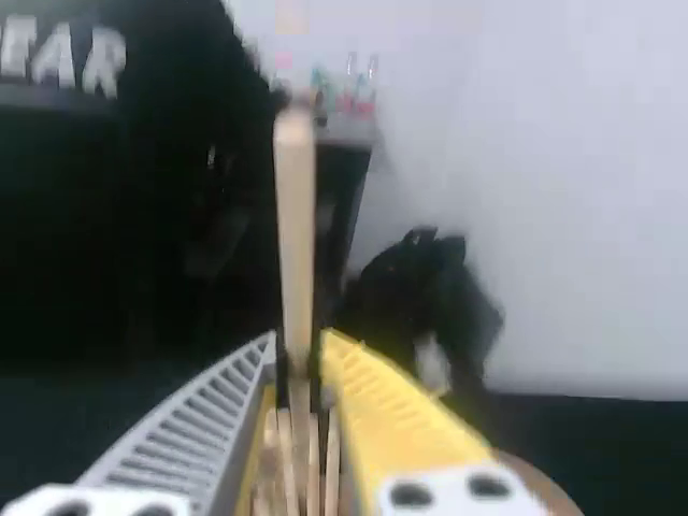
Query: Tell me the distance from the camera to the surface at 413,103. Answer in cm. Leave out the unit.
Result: 68.7
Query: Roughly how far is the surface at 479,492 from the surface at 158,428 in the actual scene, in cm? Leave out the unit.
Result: 5.4
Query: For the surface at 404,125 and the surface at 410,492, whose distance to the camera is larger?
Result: surface at 404,125
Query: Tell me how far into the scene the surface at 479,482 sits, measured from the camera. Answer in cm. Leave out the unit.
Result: 7.5
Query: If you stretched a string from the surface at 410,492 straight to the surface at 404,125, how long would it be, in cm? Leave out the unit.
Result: 66.7
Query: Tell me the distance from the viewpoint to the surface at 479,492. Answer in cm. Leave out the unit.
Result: 7.4
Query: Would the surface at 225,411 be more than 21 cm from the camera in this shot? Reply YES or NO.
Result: NO
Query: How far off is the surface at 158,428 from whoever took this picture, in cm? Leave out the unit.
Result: 8.5
